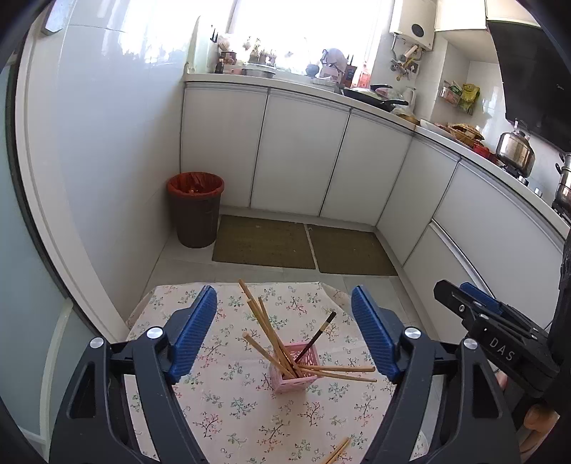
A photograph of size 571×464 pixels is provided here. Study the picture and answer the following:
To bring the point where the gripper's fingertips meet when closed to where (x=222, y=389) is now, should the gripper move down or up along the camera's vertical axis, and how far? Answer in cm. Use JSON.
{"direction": "down", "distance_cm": 27.2}

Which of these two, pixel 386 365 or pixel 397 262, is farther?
pixel 397 262

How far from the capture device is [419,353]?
0.191 ft

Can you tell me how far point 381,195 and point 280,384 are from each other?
118.8 centimetres

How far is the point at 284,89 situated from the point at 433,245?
3.216 ft

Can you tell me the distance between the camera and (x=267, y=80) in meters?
0.805

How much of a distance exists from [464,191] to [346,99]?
0.674 meters

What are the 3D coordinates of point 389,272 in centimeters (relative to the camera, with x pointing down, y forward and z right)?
(22.3, 113.7, 58.6)

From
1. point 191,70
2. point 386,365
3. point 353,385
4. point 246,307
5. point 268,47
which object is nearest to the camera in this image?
point 386,365

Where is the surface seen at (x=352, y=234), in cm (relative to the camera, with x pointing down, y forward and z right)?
(0.8, 136.3, 42.6)

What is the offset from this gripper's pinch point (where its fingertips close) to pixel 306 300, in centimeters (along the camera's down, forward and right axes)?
(14.2, 42.7, 5.4)

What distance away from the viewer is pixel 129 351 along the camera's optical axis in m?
0.060

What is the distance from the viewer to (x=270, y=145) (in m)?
1.008

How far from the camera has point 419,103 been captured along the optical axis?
47.68 inches

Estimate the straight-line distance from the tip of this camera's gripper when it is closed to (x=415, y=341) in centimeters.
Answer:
8.2

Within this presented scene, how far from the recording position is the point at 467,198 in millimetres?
655

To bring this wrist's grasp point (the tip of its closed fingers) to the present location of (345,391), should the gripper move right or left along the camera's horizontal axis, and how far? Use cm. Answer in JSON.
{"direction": "right", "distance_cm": 12.9}

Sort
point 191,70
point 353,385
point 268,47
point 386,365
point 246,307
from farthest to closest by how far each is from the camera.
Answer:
point 268,47 → point 191,70 → point 246,307 → point 353,385 → point 386,365

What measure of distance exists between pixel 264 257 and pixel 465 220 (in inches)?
36.32

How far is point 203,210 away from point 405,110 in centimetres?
141.4

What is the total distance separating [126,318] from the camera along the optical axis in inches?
22.74

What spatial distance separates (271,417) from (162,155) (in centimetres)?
95.7

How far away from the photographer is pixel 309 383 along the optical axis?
342 millimetres

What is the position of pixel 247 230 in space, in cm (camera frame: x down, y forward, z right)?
(-1.7, 120.1, -20.9)

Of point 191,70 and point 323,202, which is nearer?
point 191,70

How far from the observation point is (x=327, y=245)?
4.029ft
